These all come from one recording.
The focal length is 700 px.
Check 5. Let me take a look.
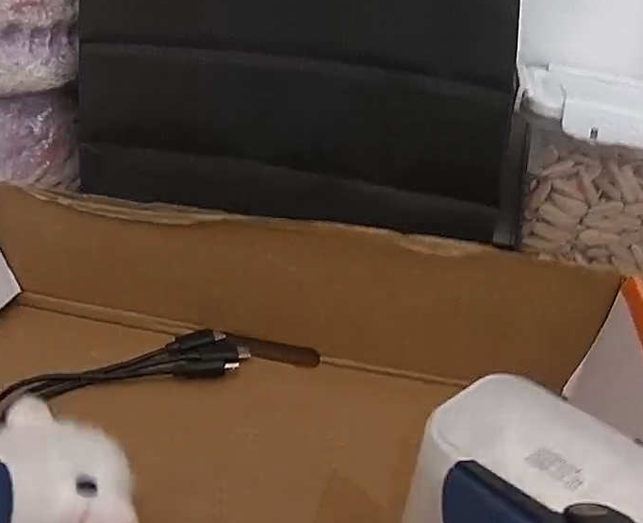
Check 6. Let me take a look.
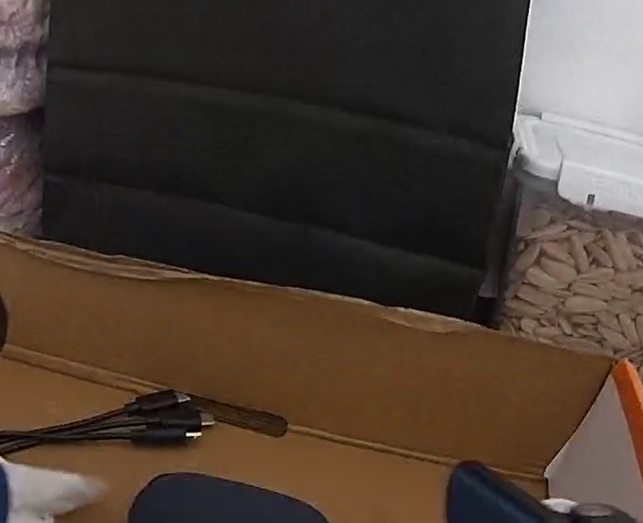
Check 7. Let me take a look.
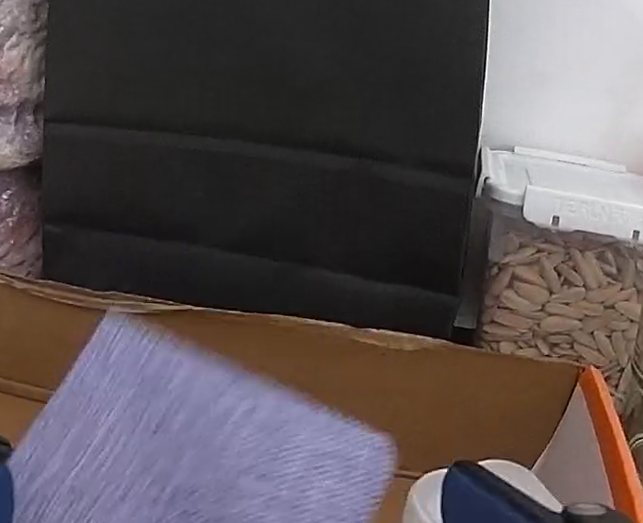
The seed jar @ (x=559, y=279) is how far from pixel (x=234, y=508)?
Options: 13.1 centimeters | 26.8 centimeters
26.8 centimeters
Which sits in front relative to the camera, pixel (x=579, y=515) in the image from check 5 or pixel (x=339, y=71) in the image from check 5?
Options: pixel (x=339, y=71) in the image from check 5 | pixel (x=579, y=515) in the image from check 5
pixel (x=579, y=515) in the image from check 5
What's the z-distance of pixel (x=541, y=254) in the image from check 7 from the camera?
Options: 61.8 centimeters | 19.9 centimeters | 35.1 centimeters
35.1 centimeters
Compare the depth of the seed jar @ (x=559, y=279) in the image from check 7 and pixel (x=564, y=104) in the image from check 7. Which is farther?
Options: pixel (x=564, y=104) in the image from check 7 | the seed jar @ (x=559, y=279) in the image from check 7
pixel (x=564, y=104) in the image from check 7
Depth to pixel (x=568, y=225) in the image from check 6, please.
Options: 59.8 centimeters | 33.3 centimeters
33.3 centimeters
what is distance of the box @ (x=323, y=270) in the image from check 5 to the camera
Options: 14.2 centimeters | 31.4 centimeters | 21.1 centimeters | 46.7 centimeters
31.4 centimeters
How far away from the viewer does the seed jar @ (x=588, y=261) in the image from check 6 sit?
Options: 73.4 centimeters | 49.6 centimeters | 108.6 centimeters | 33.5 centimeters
33.5 centimeters
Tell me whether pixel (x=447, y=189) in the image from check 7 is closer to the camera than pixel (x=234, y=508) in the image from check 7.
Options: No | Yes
No
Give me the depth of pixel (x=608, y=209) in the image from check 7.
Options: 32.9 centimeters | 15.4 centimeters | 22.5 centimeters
32.9 centimeters
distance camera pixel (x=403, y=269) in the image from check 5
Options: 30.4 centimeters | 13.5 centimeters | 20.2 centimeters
30.4 centimeters
